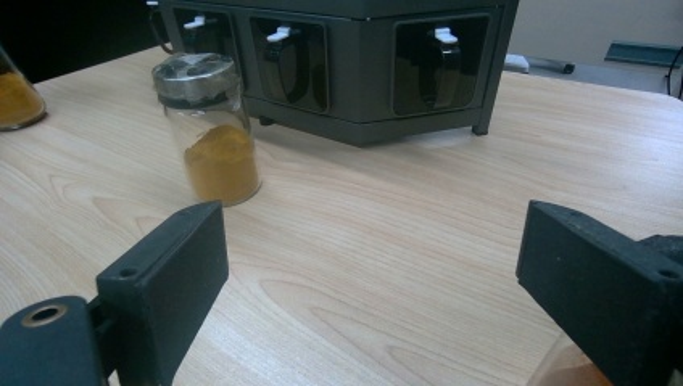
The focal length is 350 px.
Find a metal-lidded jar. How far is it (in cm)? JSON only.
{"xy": [197, 84], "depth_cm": 22.6}
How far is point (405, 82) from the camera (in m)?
0.308
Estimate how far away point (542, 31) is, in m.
1.373
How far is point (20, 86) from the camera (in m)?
0.397
